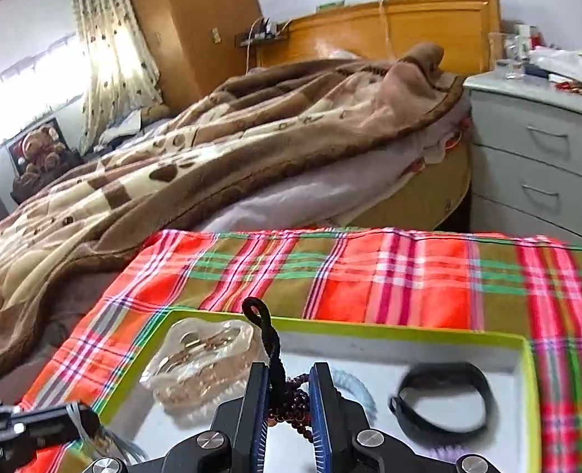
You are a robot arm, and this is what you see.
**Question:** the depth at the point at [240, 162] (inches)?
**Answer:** 23.8 in.

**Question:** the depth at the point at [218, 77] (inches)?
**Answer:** 72.5 in.

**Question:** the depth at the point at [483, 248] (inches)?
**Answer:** 11.3 in.

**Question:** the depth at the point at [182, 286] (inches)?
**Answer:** 14.1 in.

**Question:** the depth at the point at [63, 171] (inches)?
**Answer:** 69.0 in.

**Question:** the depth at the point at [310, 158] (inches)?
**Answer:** 23.1 in.

